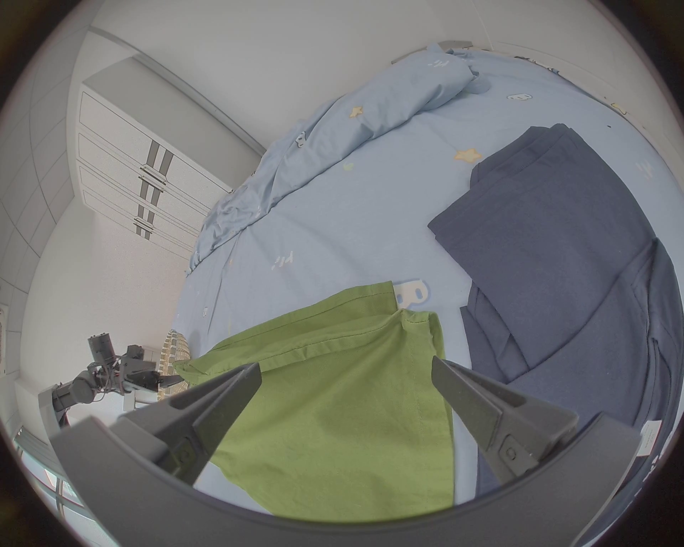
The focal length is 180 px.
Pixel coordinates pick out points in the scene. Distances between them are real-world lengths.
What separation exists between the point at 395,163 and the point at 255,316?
0.35 meters

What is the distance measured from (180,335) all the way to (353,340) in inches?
24.11

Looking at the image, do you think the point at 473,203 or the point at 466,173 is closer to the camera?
the point at 473,203

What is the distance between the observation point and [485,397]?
0.152 ft

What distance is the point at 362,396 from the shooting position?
14.7 cm

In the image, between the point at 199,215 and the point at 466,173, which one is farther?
the point at 199,215

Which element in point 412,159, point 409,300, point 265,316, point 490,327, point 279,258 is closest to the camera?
point 490,327

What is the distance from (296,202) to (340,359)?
356 mm

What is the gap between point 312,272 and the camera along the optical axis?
0.27 m

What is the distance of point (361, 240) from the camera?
23.7 cm

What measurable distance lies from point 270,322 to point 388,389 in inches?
7.52

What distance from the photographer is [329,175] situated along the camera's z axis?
370 mm

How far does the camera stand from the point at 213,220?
749mm

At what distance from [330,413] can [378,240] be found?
7.63 inches

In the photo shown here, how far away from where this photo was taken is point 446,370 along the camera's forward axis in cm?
7.3

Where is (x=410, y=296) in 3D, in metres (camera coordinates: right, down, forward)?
(0.067, 0.021, 0.170)

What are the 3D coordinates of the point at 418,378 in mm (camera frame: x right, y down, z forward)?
(64, 86, 134)

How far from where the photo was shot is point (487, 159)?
5.94 inches

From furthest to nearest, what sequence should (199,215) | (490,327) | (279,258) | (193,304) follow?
(199,215) → (193,304) → (279,258) → (490,327)

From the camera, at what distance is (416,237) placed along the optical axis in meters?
0.19

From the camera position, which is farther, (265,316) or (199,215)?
(199,215)

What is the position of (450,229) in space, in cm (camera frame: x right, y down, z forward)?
(10.8, -4.4, 16.2)

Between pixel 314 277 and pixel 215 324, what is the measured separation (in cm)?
34.9
